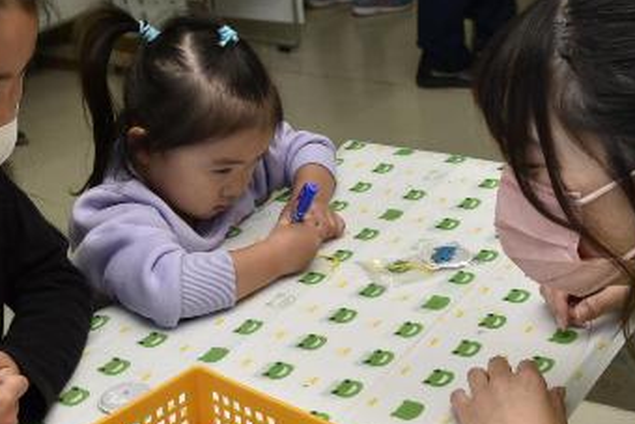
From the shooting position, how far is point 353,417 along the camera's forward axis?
1.21 m

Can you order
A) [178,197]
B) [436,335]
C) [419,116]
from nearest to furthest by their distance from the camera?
[436,335]
[178,197]
[419,116]

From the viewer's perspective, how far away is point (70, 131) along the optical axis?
4058 millimetres

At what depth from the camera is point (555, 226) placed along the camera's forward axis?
120cm

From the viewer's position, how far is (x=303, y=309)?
1.44m

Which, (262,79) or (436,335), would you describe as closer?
(436,335)

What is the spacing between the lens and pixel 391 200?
5.65ft

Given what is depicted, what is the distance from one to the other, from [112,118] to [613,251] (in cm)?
85

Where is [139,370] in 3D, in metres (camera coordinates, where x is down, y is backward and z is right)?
(0.16, -1.33, -0.19)

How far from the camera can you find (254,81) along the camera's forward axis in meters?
1.71

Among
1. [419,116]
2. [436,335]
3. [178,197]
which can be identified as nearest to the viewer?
[436,335]

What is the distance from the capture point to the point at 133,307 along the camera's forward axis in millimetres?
1444

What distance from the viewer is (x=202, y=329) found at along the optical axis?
1406 mm

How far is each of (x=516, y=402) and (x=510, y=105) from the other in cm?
29

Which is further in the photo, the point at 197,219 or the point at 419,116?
the point at 419,116

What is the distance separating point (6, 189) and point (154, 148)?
25 cm

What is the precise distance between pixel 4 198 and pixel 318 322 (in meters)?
0.39

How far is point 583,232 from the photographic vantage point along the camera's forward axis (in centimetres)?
108

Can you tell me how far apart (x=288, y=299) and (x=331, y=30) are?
3.63m

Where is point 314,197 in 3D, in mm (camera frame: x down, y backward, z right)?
(-19, -1642, -4)

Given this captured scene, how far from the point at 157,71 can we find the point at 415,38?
322 cm

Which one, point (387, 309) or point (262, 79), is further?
point (262, 79)

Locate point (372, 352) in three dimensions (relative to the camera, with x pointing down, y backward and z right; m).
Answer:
(0.14, -1.33, 0.06)
